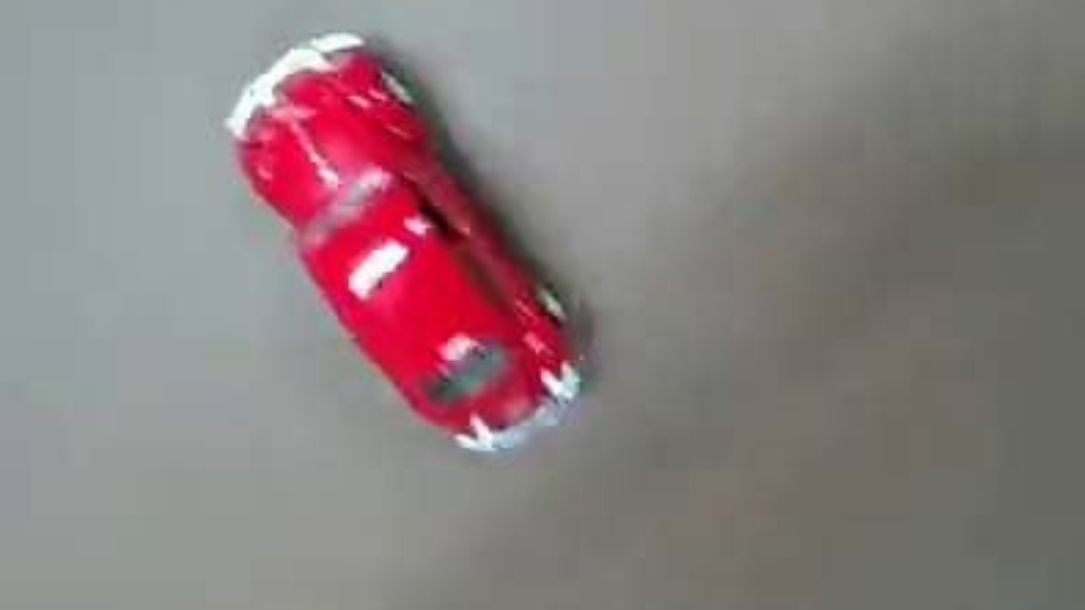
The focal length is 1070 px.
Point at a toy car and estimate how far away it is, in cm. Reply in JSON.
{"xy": [407, 254], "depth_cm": 26.1}
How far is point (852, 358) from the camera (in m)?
0.288
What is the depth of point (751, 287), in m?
0.286
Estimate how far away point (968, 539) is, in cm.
29.6
